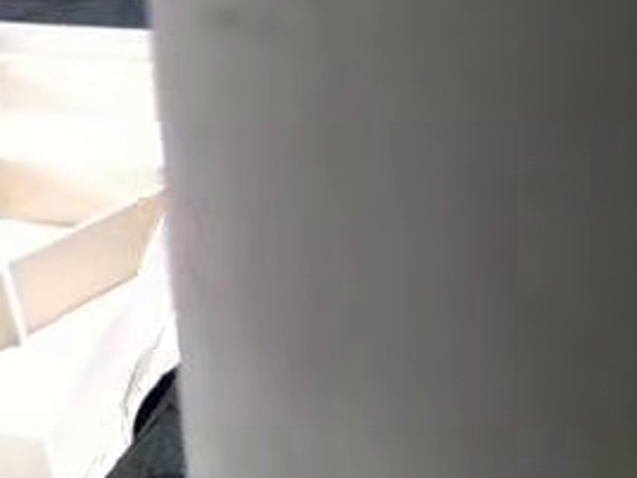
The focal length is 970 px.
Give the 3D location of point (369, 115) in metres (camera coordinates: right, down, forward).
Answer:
(0.003, -0.006, 0.049)

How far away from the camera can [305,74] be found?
50 millimetres

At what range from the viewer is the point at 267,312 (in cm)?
5.6

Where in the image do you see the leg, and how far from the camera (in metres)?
[631, 239], 0.047 metres

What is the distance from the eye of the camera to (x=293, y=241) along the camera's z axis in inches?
2.08

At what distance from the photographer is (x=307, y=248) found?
0.172 ft

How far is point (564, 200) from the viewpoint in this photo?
0.047 metres

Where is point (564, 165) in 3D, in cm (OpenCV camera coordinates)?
(1.2, -0.4, 4.7)

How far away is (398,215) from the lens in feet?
0.164

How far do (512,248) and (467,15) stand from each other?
1.2 cm

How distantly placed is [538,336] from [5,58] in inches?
17.90

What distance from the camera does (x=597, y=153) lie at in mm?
47

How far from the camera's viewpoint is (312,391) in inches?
2.20
